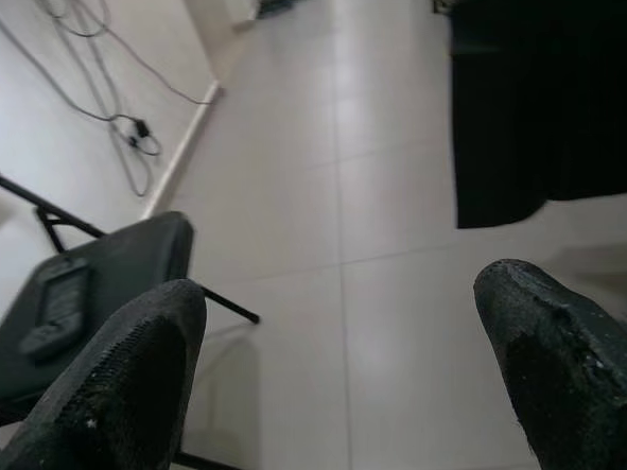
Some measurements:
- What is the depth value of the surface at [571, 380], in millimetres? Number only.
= 66
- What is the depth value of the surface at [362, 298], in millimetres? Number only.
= 1105
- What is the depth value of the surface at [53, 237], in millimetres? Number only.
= 963
